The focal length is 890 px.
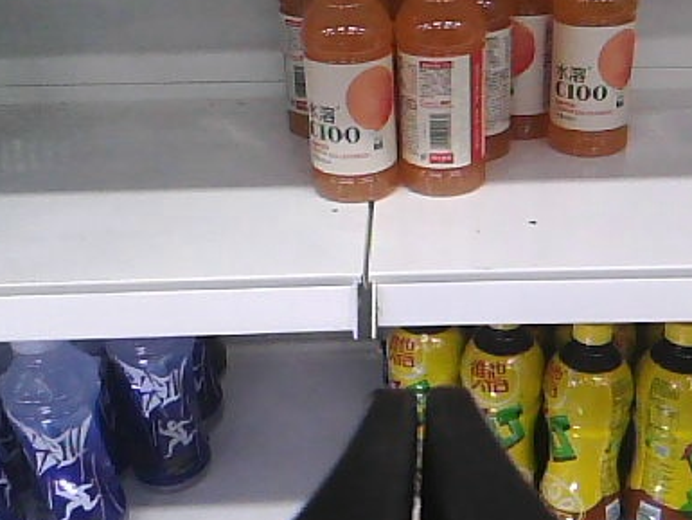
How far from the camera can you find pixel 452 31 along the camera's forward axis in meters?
0.59

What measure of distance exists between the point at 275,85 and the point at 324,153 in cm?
23.9

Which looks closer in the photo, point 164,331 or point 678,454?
point 164,331

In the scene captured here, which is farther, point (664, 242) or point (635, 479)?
point (635, 479)

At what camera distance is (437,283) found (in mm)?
545

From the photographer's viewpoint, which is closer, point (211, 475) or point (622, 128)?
point (622, 128)

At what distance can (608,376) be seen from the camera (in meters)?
0.66

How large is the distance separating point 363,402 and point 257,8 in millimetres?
401

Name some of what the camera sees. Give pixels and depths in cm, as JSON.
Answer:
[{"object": "orange bottles", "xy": [441, 62], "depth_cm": 59.2}]

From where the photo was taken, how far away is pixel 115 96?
2.830 ft

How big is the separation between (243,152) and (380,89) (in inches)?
6.77

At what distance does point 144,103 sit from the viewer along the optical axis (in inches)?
33.61

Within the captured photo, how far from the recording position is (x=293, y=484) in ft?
2.70

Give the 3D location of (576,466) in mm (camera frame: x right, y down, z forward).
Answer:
(179, 162, 690)

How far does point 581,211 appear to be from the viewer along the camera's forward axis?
0.61 meters

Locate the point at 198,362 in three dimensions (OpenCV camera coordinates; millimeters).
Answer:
(-134, 93, 829)

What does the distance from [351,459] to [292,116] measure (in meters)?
0.68

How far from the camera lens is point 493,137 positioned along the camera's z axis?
68.8cm
